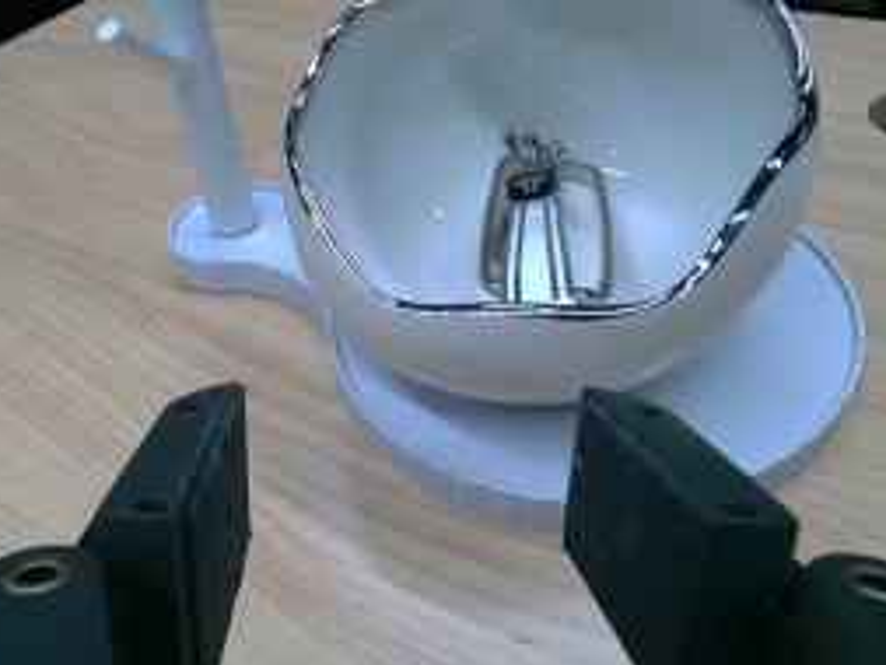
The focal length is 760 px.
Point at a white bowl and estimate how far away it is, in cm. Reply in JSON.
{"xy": [663, 82], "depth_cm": 23.1}
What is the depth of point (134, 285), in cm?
32.2
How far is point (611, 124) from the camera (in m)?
0.249
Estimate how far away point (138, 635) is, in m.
0.076
